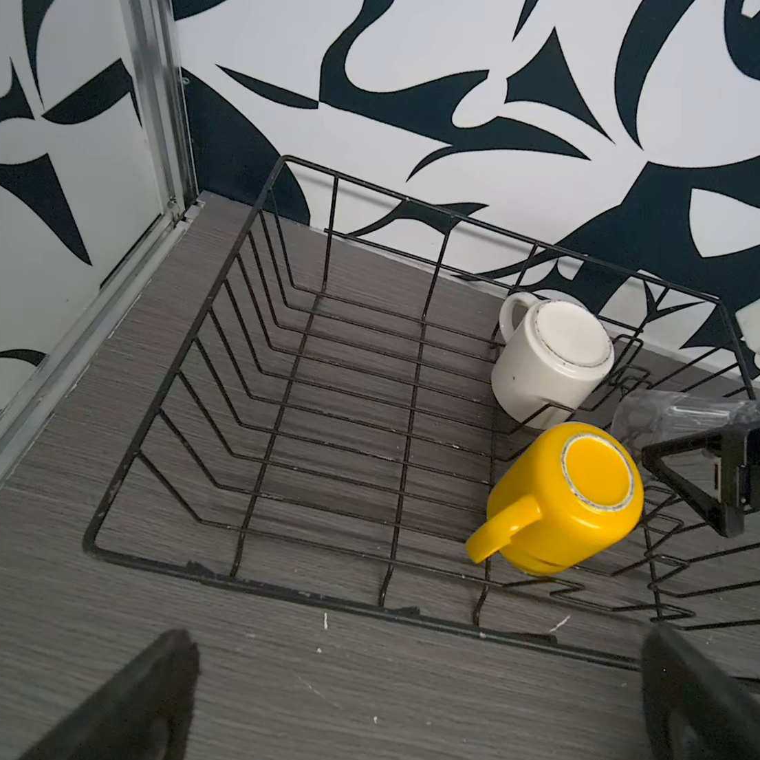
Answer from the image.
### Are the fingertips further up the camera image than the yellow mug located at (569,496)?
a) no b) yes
a

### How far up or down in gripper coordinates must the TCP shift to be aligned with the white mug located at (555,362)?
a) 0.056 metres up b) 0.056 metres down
b

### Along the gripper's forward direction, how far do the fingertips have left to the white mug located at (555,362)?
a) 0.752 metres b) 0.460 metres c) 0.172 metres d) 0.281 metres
d

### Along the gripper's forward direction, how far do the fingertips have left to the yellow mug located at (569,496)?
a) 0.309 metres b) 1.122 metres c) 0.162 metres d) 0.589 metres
c

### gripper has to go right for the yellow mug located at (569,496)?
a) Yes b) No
a

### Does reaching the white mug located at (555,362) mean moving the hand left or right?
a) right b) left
a

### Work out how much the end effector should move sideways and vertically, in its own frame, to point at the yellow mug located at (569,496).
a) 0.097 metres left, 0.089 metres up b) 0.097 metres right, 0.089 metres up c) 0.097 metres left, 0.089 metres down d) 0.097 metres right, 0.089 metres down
d

